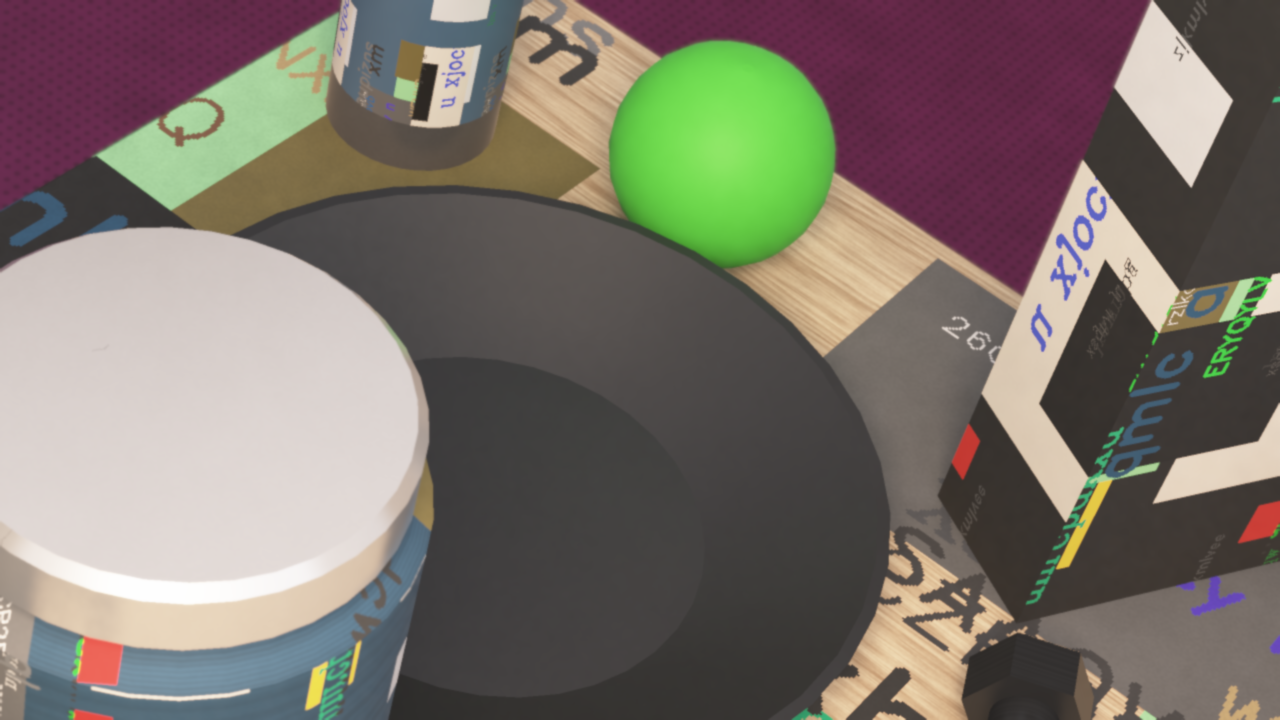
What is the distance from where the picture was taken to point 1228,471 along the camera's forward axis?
59.7cm

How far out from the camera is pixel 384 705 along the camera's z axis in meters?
0.434

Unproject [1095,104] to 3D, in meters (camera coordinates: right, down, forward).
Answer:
(0.391, -0.220, 2.269)

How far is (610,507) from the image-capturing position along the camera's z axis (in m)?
0.605

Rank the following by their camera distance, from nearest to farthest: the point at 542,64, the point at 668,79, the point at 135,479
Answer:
the point at 135,479, the point at 668,79, the point at 542,64

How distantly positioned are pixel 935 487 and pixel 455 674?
0.137 meters

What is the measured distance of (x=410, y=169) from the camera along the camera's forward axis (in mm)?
676

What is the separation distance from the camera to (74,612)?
14.98 inches

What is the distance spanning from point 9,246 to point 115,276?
0.223m

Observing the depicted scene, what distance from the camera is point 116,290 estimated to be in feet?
1.359

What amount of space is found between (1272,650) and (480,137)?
0.235 metres

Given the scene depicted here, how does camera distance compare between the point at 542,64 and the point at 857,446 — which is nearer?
the point at 857,446

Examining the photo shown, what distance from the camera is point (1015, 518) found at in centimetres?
60.3

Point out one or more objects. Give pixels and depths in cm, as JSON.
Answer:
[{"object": "ball", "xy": [723, 152], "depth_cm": 63.3}]

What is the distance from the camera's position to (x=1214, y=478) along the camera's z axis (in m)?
0.597

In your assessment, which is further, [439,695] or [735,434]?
[735,434]

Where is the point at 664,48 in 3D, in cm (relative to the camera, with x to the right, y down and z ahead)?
(2.0, -26.0, 220.1)

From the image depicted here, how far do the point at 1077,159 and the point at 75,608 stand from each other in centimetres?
189.6
